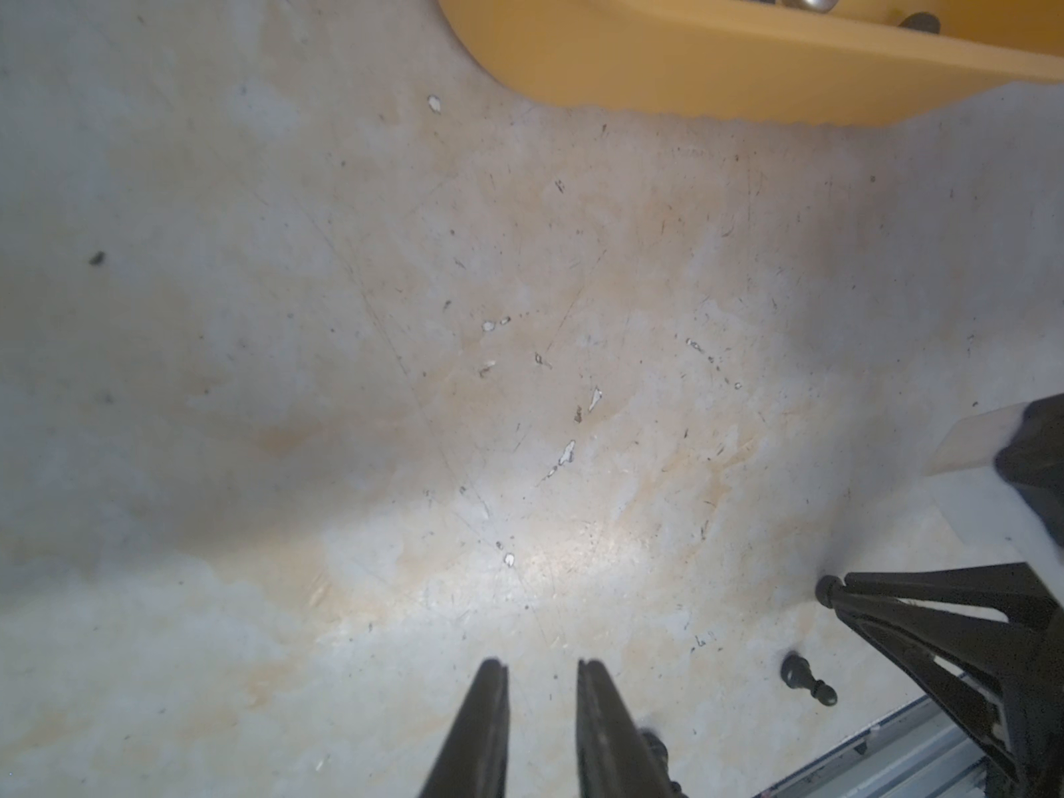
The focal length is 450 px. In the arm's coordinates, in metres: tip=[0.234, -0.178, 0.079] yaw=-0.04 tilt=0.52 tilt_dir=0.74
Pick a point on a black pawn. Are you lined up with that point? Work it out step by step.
Black pawn: at (795, 669)
Where the gripper would land: (453, 550)
Gap right in the picture ≈ 0.169 m
Gap up in the picture ≈ -0.081 m
Picture right, in the arm's axes = (cos(yaw), sin(yaw)) = (cos(-0.04), sin(-0.04)) = (0.999, -0.040)
Picture up, in the arm's axes = (-sin(yaw), cos(yaw)) = (0.040, 0.999)
Move = gap right * picture right + gap up * picture up = 0.169 * (0.999, -0.040) + (-0.081) * (0.040, 0.999) = (0.166, -0.088) m
New position = tip + move = (0.234, -0.178) + (0.166, -0.088) = (0.400, -0.266) m
Distance to move = sqrt(0.166^2 + (-0.088)^2) = 0.188 m
Lined up (within 0.02 m)? 0.188 >= 0.02, so no
